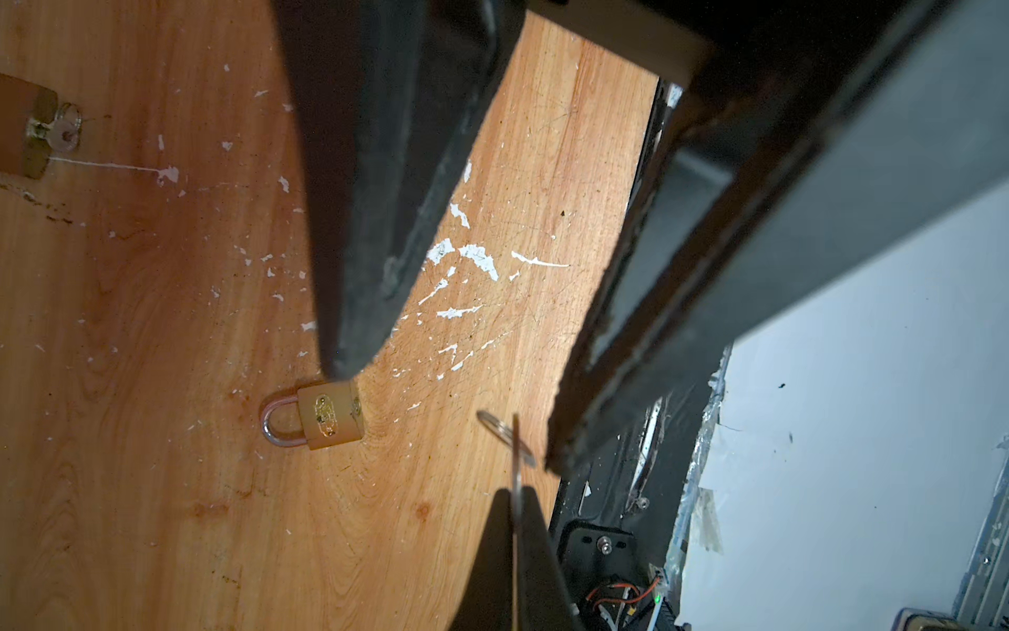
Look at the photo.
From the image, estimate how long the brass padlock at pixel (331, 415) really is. 79 millimeters
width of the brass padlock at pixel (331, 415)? 45 millimeters
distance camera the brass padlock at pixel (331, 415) 274 millimeters
